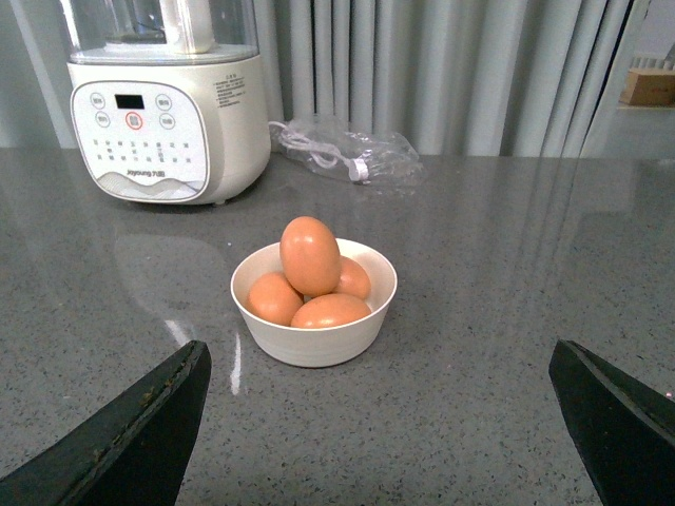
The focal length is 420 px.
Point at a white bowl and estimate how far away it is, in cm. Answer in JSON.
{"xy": [335, 345], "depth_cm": 27.2}
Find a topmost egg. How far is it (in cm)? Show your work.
Location: (308, 248)
Edges: (300, 216), (320, 294)
Size in pixels = √((320 - 300)² + (294 - 216)²) = 81 px
Actual size ≈ 5.7 cm
Distance from the camera = focal length · actual size / size in pixels = 420 · 5.7 / 81 = 29.6 cm
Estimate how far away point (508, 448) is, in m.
0.236
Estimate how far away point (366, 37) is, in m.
0.634
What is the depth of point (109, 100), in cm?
43.7
